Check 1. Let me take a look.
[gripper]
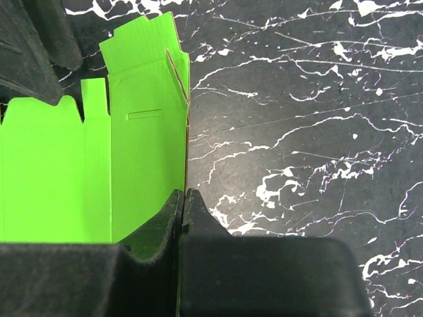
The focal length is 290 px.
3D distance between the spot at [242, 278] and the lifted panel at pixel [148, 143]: 0.152 metres
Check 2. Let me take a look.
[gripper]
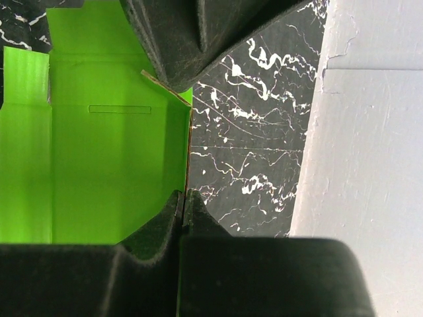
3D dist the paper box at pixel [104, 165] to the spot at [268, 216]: 0.359 metres
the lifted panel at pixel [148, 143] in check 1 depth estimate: 0.175 metres
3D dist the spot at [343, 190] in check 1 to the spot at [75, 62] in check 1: 0.258 metres
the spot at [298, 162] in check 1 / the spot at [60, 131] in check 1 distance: 0.206 metres
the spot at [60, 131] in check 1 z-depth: 0.216 metres
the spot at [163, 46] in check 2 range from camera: 0.111 metres
